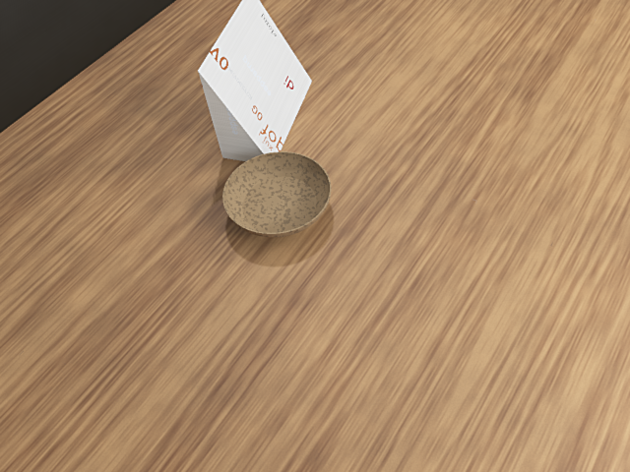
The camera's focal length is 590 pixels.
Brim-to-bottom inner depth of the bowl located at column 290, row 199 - 1.8 centimeters
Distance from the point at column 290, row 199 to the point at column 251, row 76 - 12.0 centimeters
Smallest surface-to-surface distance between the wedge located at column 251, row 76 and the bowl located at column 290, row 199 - 1.2 centimeters
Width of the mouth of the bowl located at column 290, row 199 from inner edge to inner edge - 8.9 centimeters
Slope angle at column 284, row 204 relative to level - 0 deg
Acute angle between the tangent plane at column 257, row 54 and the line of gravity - 27 deg
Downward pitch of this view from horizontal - 53 deg
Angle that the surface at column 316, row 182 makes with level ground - 45 deg
